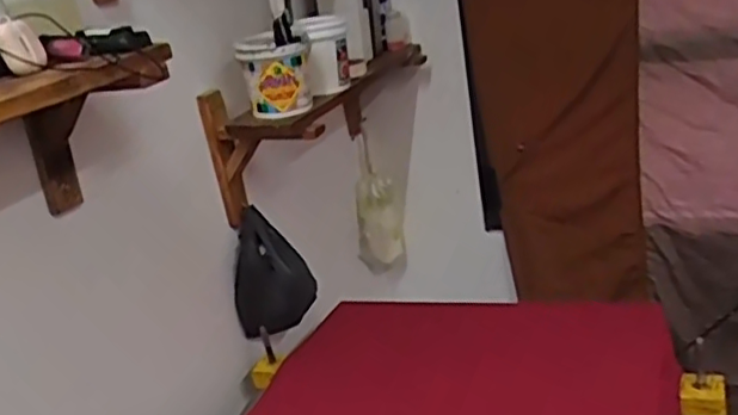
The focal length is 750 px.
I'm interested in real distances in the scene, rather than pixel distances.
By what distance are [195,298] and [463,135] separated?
29.49 inches

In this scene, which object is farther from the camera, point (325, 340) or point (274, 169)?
point (274, 169)

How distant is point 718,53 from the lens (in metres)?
1.519

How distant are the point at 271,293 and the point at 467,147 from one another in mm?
587

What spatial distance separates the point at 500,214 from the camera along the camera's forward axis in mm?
1855

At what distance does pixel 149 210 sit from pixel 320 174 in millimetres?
549

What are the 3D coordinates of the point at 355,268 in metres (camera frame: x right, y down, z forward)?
(-0.034, 0.154, 1.880)

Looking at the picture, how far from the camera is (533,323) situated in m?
1.310

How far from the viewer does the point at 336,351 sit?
4.788ft

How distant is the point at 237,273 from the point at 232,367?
17.3 cm

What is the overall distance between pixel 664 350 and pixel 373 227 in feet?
2.608

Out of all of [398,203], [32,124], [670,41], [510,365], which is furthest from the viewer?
[398,203]

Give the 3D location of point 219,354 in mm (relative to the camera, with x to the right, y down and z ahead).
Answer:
(-270, 265, 1347)

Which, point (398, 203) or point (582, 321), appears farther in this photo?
point (398, 203)

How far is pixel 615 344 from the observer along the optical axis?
126.9 cm

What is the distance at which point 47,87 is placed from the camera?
74.9 centimetres

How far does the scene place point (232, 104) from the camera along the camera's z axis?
129.6 cm

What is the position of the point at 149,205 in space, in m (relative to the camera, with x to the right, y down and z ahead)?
(-0.356, -0.003, 1.216)

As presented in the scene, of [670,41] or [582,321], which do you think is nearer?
[582,321]

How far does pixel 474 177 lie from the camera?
5.646 feet

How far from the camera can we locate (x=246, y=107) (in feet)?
4.183

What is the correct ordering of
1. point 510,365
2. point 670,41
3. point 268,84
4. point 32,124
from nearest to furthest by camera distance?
point 32,124, point 268,84, point 510,365, point 670,41

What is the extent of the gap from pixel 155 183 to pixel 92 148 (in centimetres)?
14.2
